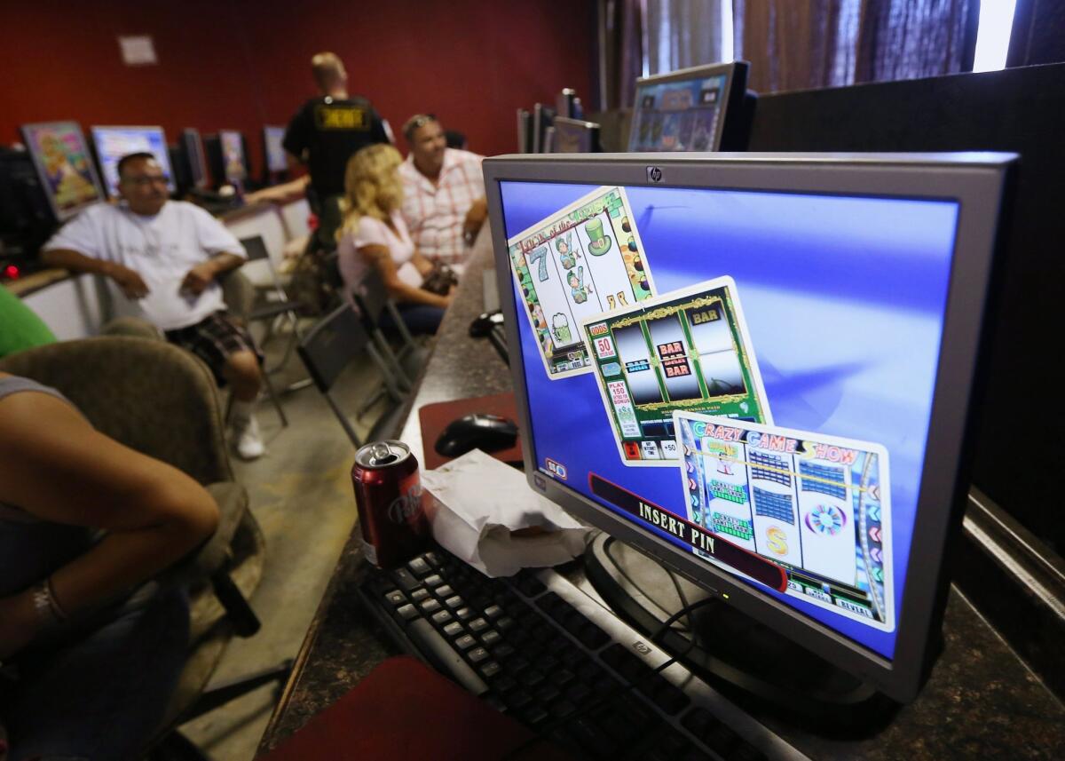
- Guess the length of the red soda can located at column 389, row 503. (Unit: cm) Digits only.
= 11.3
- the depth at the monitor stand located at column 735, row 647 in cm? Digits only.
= 63.4
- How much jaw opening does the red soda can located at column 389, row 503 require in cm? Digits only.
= 5.8
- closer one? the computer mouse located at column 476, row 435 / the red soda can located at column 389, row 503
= red soda can
